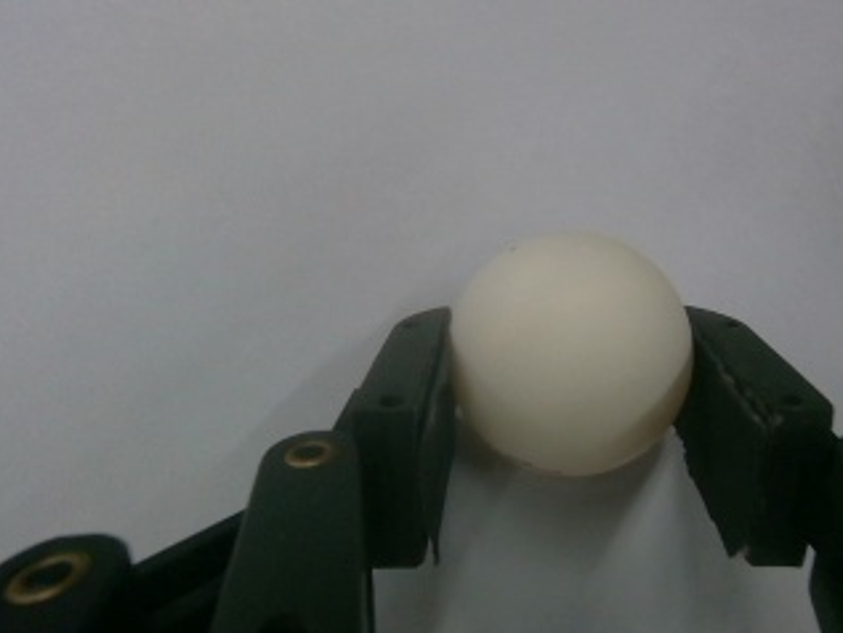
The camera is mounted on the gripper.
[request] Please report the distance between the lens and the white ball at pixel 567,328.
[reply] 0.069 meters.
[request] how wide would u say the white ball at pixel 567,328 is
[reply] I'd put it at 0.033 meters.
